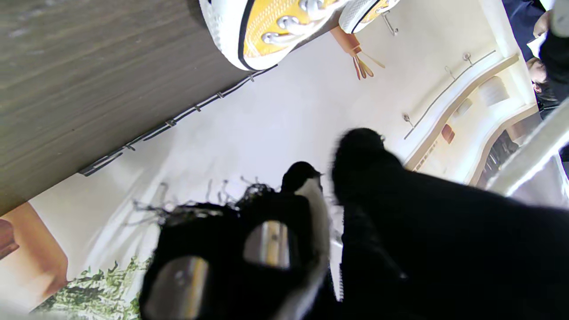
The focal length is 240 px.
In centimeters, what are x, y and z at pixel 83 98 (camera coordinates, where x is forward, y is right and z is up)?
(16.8, -13.9, 4.6)

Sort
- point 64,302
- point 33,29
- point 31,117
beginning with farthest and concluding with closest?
point 64,302 > point 31,117 > point 33,29

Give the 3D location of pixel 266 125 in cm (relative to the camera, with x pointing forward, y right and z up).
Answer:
(46.6, -3.0, 7.4)

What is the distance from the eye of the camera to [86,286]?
12.54 inches

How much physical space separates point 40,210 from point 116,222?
9.3 centimetres

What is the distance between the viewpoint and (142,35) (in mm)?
143

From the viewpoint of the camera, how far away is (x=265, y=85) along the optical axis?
1.553 ft

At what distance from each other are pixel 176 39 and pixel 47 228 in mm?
333

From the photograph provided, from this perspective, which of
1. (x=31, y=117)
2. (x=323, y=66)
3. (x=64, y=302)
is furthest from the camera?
(x=323, y=66)

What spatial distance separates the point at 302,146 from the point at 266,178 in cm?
9.6

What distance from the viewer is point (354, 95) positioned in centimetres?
52.2

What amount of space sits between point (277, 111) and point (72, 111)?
336mm

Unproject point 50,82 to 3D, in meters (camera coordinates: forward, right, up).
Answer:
(0.133, -0.129, 0.045)

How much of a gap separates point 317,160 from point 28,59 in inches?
16.49

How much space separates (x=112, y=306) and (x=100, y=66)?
0.328 m

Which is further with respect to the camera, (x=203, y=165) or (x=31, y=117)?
(x=203, y=165)

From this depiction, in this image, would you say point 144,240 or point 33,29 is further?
point 144,240

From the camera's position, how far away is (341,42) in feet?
1.722

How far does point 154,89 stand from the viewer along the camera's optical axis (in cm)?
23.2

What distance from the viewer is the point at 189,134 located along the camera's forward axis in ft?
1.371

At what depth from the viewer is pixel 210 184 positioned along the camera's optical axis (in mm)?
418

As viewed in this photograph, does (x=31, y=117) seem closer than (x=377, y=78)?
Yes

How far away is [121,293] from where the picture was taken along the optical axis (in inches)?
13.03
